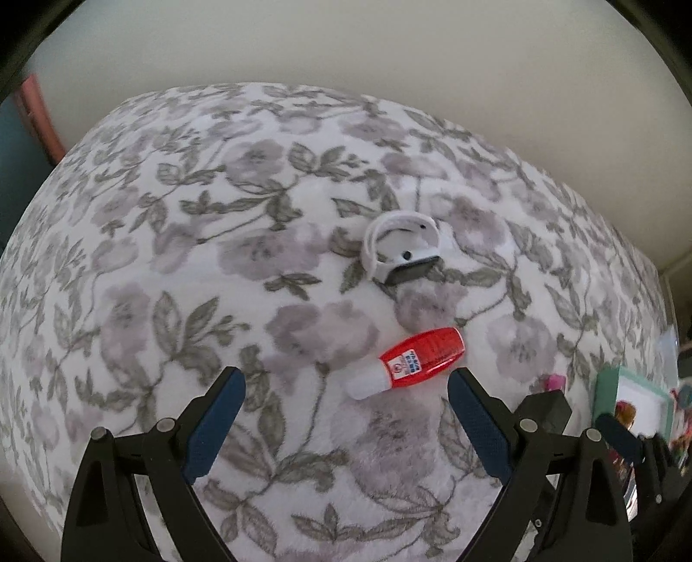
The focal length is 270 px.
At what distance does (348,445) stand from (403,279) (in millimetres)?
114

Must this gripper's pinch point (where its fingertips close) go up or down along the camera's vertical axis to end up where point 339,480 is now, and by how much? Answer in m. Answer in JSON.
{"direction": "down", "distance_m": 0.076}

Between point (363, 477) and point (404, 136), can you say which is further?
point (404, 136)

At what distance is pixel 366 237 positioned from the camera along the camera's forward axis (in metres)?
0.172

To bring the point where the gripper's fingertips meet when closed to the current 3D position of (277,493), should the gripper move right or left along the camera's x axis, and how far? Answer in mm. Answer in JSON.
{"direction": "left", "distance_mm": 41}

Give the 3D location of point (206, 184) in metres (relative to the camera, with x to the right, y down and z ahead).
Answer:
(-0.131, -0.106, 0.211)

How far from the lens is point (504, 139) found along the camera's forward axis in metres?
0.296

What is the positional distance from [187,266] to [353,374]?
0.459ft

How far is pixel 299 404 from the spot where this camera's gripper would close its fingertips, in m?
0.045

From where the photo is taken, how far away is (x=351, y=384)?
14.5 centimetres

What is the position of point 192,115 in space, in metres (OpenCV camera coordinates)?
(-0.216, -0.258, 0.264)

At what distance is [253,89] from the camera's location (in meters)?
0.293

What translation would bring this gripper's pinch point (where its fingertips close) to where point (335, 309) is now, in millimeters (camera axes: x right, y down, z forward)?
(-6, -26, 44)

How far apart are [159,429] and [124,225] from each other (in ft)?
0.757

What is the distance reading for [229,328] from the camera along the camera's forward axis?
16.2 cm

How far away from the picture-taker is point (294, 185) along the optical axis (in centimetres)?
21.4

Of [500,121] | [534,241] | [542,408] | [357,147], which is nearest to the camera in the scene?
[542,408]

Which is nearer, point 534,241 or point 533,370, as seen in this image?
point 533,370

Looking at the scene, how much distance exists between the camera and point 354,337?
0.554 feet

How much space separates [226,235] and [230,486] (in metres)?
0.181

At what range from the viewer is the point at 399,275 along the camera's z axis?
0.170 m

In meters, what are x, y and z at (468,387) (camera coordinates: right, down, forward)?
(0.048, 0.035, 0.091)

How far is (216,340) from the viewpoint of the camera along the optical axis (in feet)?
0.518

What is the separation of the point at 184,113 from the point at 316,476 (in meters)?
0.455

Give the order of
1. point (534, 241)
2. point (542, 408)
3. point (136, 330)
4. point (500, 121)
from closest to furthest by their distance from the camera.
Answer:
point (542, 408)
point (136, 330)
point (534, 241)
point (500, 121)

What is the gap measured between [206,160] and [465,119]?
349 millimetres

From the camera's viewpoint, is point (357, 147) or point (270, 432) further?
point (357, 147)
